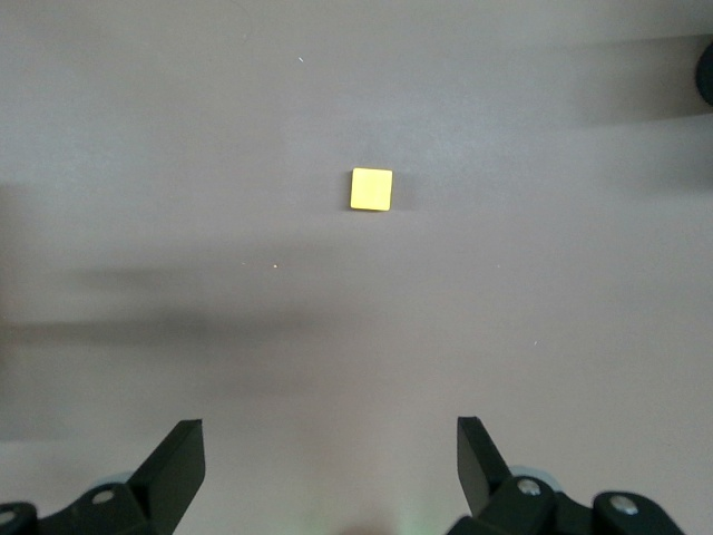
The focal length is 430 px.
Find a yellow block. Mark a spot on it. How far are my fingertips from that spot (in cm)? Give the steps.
Where the fingertips would meet: at (330, 426), depth ≈ 16.4 cm
Yellow block: at (370, 184), depth ≈ 54.6 cm
Ahead = object depth - fingertip depth = 54.6 - 16.4 = 38.2 cm
Right of the fingertips ≈ 2.5 cm
Down from the fingertips ≈ -16.7 cm
Distance = sqrt(ahead^2 + right^2 + down^2) = sqrt(38.2^2 + 2.5^2 + (-16.7)^2) = 41.8 cm
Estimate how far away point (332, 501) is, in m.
0.679
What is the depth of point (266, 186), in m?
0.585
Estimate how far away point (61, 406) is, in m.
0.649
